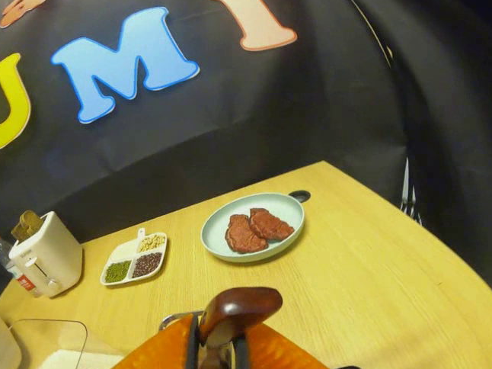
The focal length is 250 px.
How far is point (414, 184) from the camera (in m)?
0.505
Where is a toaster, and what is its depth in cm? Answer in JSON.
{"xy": [49, 259], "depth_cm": 45.6}
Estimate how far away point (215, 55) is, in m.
0.484
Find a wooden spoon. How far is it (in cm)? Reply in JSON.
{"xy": [238, 306], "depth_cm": 8.6}
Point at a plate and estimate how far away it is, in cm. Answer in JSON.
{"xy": [215, 239], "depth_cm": 45.9}
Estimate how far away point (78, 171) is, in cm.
60.1
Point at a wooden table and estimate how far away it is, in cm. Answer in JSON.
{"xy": [391, 300], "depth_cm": 21.0}
